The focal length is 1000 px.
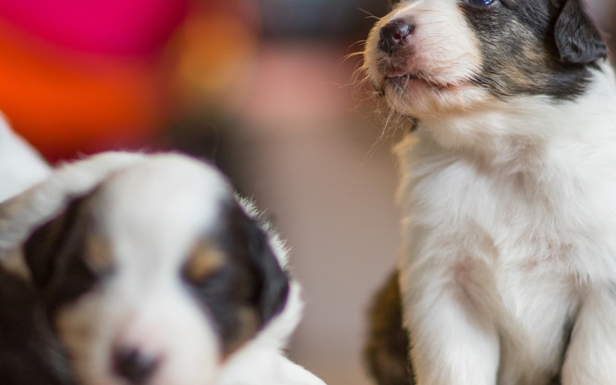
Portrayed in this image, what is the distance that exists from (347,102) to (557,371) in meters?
4.60

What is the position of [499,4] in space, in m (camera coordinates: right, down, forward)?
(0.50, -0.49, 2.58)

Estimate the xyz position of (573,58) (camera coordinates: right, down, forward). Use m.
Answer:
(0.68, -0.34, 2.55)

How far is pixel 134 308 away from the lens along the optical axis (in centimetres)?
155

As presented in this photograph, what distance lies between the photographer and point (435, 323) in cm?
247

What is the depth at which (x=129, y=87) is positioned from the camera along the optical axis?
6.59 meters

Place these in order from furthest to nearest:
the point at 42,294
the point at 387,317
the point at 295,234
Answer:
1. the point at 295,234
2. the point at 387,317
3. the point at 42,294

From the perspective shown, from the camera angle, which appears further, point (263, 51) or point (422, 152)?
point (263, 51)

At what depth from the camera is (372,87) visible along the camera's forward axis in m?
2.61

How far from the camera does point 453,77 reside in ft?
8.07

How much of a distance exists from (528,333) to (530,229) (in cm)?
25

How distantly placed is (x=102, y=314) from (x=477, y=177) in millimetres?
1271

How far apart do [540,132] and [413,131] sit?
365mm

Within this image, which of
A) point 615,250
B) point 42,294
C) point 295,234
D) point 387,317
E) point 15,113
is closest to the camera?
point 42,294

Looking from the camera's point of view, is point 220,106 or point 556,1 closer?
point 556,1

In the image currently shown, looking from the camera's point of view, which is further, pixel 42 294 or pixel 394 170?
pixel 394 170

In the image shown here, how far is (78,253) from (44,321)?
0.40 ft

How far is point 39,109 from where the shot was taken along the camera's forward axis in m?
6.22

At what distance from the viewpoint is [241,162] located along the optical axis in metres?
7.23

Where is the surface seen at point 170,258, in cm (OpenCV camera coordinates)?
(-22, 11, 162)

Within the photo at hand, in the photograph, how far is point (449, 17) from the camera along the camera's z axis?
2.52m

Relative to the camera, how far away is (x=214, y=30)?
7.26 metres

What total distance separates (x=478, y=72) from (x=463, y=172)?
0.26 metres
